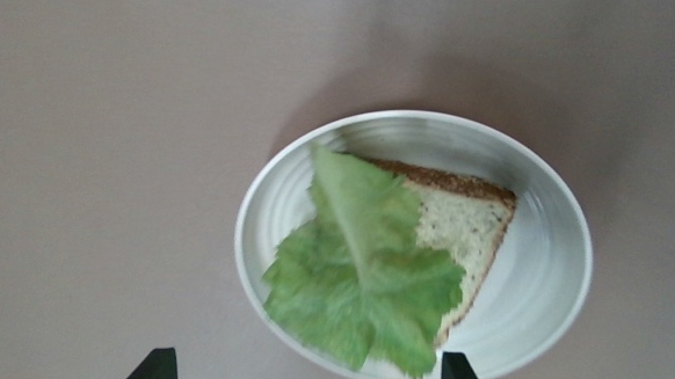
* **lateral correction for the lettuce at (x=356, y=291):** right
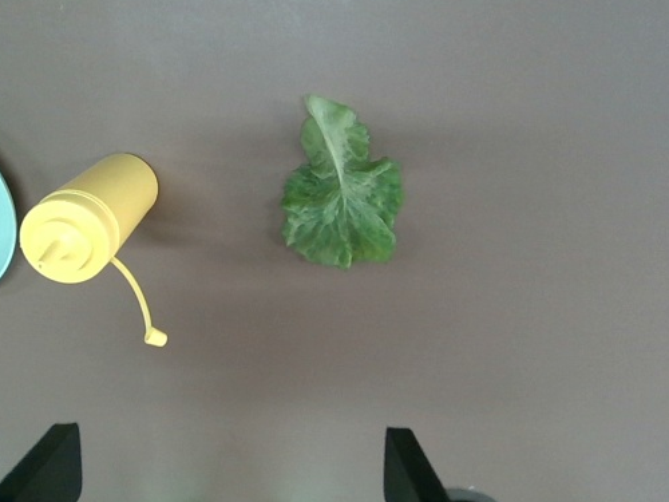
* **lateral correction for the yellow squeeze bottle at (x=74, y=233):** left
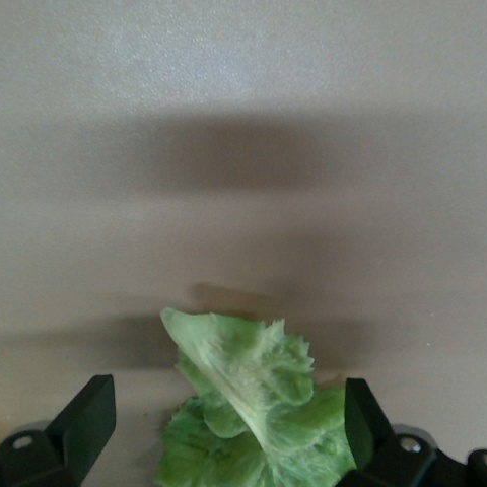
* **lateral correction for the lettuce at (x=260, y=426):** right
